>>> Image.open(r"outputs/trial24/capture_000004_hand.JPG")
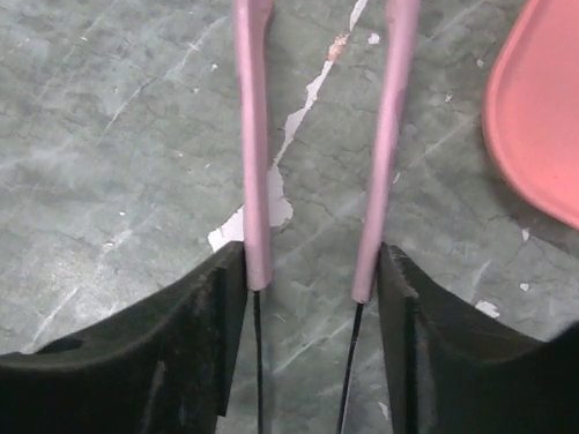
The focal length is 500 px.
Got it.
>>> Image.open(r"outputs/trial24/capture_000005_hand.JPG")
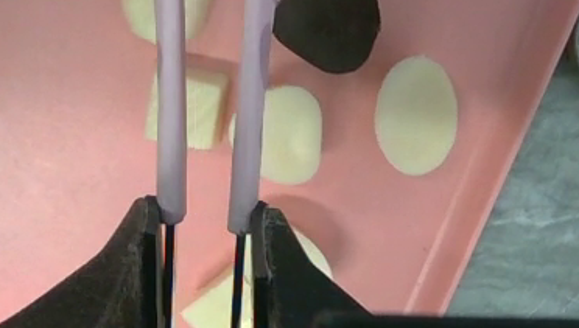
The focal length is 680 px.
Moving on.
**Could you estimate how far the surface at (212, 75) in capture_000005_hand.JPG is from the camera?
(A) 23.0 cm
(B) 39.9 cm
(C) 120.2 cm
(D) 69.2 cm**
A

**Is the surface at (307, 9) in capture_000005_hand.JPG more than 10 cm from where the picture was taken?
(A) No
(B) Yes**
B

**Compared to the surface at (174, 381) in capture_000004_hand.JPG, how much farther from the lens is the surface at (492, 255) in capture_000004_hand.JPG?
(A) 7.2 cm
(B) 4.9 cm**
A

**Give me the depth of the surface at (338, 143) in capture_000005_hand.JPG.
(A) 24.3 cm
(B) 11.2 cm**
A

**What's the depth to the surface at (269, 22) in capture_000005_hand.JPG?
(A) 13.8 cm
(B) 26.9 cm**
A

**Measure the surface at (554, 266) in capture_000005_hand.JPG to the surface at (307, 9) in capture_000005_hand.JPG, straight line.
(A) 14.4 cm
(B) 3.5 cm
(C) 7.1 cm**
A

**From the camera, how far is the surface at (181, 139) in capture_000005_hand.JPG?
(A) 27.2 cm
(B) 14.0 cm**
B

